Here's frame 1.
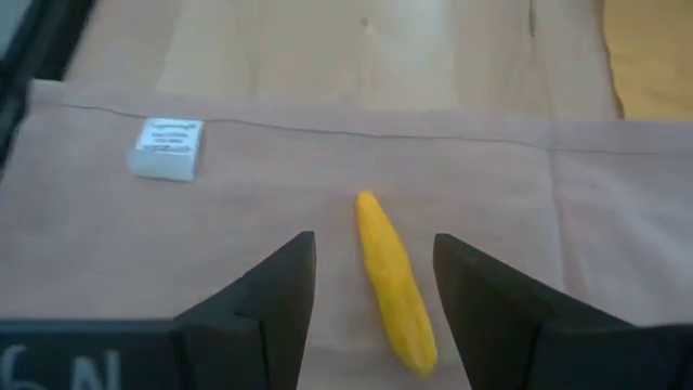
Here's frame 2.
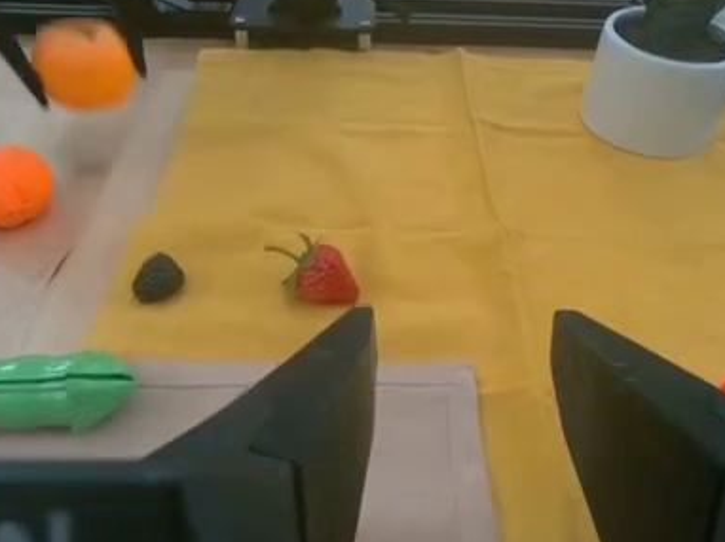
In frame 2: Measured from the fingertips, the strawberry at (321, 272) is 9 inches away.
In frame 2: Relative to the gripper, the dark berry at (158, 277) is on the left.
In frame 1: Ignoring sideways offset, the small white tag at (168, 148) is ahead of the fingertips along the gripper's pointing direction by 2 inches.
